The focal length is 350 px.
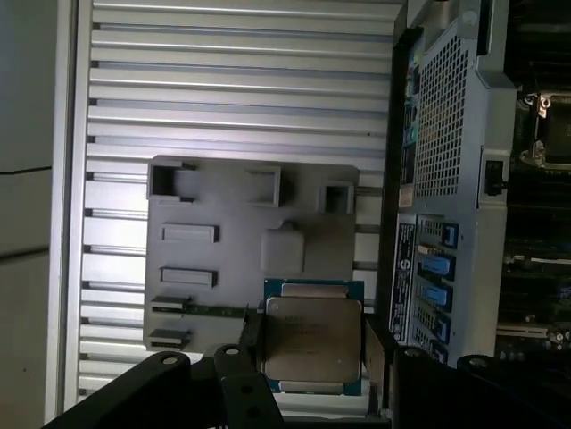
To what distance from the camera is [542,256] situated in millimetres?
280

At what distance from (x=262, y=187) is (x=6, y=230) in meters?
1.31

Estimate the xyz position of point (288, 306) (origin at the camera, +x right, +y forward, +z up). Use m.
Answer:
(0.001, 0.157, -0.039)

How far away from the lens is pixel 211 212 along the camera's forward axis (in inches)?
14.57

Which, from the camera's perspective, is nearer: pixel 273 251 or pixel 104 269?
pixel 273 251

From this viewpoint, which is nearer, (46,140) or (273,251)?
(273,251)

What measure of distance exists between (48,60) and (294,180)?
51.39 inches

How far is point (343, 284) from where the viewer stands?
0.17 metres

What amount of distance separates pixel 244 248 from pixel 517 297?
0.918ft

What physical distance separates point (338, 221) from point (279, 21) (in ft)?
0.72

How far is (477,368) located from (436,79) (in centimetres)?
23.6

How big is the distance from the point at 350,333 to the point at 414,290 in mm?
215

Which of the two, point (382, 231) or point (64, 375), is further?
point (64, 375)

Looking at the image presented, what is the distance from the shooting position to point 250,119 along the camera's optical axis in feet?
1.22

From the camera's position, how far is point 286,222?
0.35 metres

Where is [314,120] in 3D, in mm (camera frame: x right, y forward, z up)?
(30, 371, 103)

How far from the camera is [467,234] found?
0.21m

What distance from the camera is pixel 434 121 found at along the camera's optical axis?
10.81 inches

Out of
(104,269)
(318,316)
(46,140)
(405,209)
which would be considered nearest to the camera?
(318,316)

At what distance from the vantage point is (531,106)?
13.41 inches

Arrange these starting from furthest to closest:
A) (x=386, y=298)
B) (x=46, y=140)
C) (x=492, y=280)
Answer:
(x=46, y=140) → (x=386, y=298) → (x=492, y=280)

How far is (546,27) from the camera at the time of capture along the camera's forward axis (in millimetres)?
333

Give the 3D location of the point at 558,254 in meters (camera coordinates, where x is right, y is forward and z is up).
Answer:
(0.219, 0.281, -0.029)
